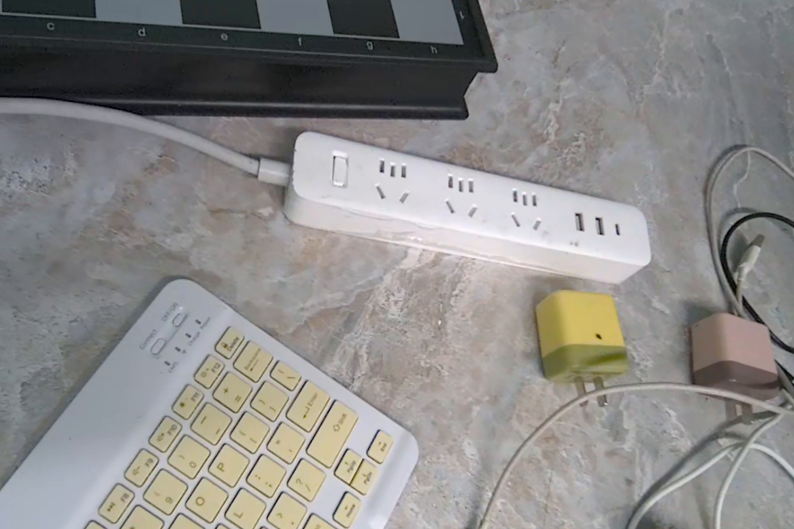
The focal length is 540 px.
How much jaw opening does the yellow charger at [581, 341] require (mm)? About 46mm
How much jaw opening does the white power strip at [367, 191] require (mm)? About 47mm
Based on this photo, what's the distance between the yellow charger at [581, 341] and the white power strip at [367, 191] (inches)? About 5.6in
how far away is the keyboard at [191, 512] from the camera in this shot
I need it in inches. About 9.8in
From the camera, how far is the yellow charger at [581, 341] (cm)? About 29.9cm
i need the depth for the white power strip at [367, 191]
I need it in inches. About 11.6in
